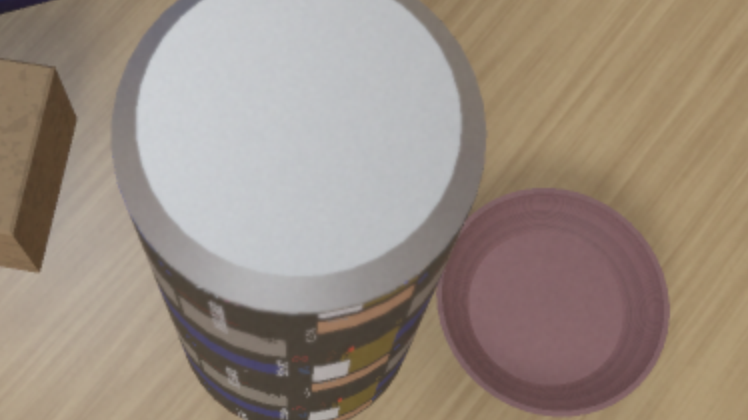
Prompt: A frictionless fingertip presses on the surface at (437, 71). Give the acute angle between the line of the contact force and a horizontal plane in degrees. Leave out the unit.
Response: 89

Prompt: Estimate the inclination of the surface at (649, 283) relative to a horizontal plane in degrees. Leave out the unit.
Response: 55

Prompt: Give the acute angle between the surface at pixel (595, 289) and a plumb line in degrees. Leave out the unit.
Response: 90

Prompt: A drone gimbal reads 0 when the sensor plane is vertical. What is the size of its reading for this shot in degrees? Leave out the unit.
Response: 74

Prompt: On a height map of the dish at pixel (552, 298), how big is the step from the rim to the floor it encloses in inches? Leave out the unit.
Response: 0.4

